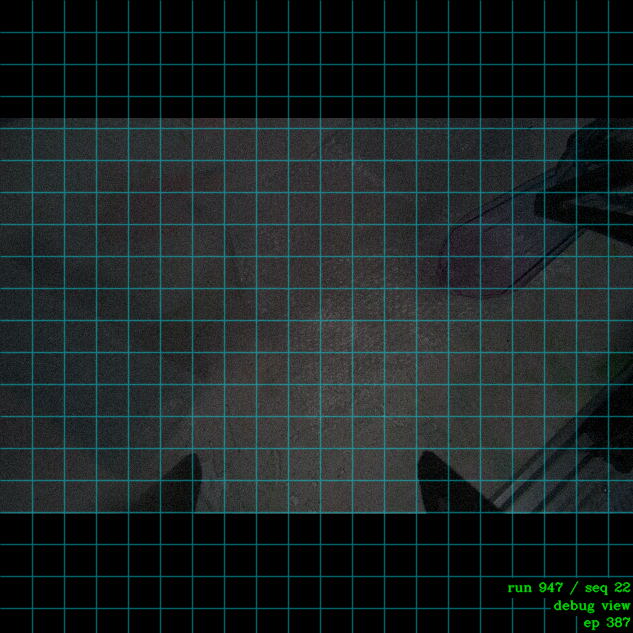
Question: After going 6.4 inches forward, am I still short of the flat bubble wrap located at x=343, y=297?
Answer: Yes.

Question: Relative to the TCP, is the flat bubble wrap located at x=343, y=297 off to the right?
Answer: Yes.

